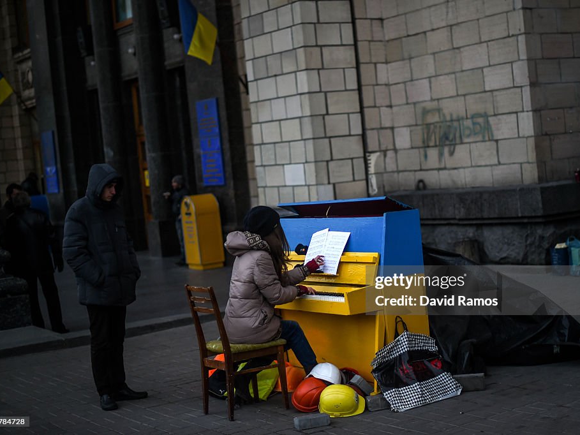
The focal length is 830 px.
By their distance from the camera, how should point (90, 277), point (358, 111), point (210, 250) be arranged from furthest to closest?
1. point (210, 250)
2. point (358, 111)
3. point (90, 277)

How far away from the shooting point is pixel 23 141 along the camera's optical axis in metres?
25.2

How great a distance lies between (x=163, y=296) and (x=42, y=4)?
1126cm

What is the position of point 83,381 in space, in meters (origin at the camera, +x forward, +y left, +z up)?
(7.37, 1.83, -1.45)

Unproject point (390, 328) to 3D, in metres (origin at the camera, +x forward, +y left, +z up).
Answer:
(6.03, -0.73, -0.81)

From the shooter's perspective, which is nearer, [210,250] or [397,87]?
[397,87]

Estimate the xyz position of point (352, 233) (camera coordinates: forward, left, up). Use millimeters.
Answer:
(6232, -471, -123)

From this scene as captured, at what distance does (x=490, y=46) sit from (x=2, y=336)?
22.5 feet

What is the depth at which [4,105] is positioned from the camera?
2549 centimetres

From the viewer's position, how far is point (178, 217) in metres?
15.3

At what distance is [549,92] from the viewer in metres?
10.4

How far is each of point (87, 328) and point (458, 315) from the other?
4.91 meters

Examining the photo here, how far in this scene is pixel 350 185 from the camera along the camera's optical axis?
11770mm

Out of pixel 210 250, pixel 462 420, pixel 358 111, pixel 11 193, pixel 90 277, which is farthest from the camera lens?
pixel 210 250

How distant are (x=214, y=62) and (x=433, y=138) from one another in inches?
183

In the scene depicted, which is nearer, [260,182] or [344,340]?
[344,340]

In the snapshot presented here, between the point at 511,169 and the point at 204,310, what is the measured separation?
6.00 metres

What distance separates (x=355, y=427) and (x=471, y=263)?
6.66 feet

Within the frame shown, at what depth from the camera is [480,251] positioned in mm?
10848

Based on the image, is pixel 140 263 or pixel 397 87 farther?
pixel 140 263

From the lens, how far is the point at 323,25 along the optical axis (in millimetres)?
11518

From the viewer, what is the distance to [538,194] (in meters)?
9.89

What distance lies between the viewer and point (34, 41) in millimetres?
20875
